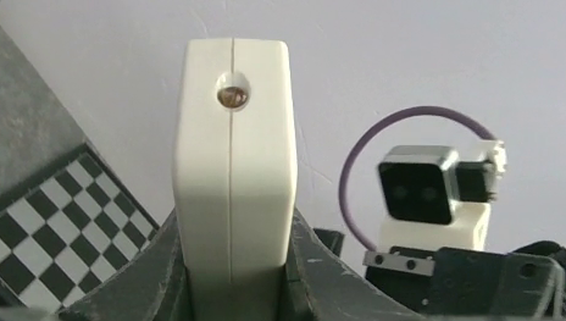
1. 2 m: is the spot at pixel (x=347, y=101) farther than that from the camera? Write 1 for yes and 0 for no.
0
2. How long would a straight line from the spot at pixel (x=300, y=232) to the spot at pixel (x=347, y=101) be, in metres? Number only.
0.679
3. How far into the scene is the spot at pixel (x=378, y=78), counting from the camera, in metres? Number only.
0.771
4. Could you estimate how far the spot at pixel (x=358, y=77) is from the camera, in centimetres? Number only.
77.4
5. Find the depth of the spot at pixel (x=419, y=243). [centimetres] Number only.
32.1
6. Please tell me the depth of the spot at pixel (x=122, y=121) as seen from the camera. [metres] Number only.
0.821
